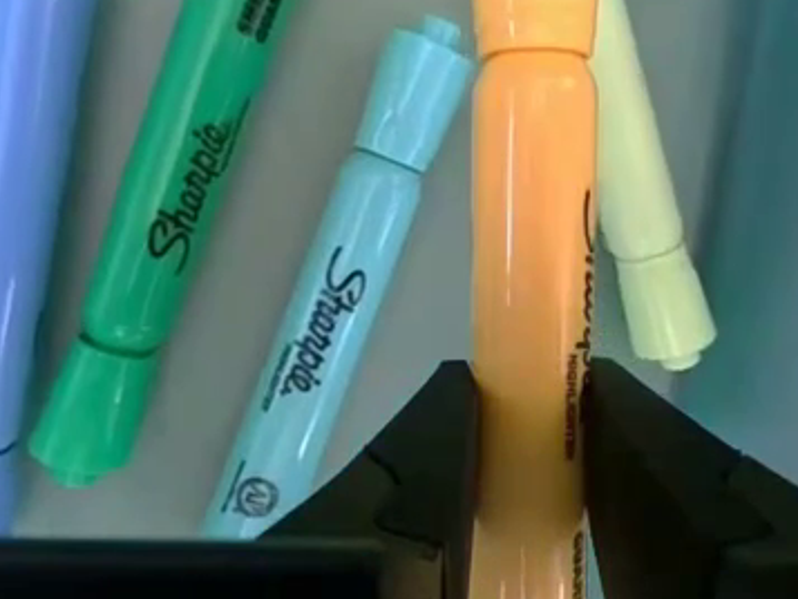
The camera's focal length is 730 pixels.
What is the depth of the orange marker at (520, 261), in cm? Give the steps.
Real span: about 1.5 cm
Edge pixels: (474, 261), (591, 261)
Span in pixels = 591 - 474 = 117 px
Distance = focal length * real span / span in pixels = 730 * 1.5 / 117 = 9.4 cm
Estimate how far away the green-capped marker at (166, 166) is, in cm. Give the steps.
Real span: about 1.7 cm
Edge pixels: (132, 154), (225, 187)
Span in pixels = sqrt((225 - 132)^2 + (187 - 154)^2) = 99 px
Distance = focal length * real span / span in pixels = 730 * 1.7 / 99 = 12.5 cm
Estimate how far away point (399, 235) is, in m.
0.141
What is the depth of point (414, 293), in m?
0.158
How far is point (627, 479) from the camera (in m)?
0.072
